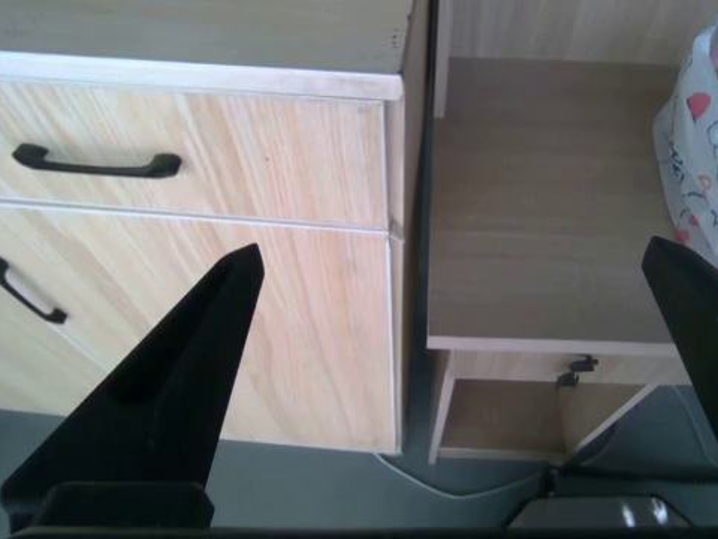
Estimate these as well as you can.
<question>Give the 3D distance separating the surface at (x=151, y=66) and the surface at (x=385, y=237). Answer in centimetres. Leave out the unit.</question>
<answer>21</answer>
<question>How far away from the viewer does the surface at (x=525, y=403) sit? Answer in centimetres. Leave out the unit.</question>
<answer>103</answer>
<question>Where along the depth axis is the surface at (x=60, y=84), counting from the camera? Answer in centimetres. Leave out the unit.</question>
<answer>35</answer>
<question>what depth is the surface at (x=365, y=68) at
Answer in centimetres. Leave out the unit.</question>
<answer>30</answer>
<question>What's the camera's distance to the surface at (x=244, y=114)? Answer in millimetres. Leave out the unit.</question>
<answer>341</answer>
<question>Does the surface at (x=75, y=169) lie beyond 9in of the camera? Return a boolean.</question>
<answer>True</answer>
